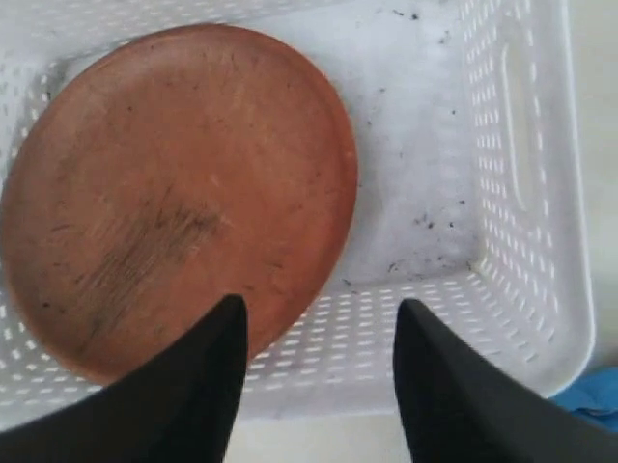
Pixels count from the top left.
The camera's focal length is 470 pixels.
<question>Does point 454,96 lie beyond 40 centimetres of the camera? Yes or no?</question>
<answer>no</answer>
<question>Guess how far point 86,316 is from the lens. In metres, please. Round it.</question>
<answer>Roughly 0.18 metres from the viewpoint.</answer>
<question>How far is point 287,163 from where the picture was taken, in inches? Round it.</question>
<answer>7 inches or so.</answer>
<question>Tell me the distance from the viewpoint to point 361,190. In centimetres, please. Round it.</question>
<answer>I'd estimate 22 centimetres.</answer>
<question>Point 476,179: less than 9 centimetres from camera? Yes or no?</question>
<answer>no</answer>
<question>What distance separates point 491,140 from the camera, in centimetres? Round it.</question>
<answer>I'd say 20 centimetres.</answer>
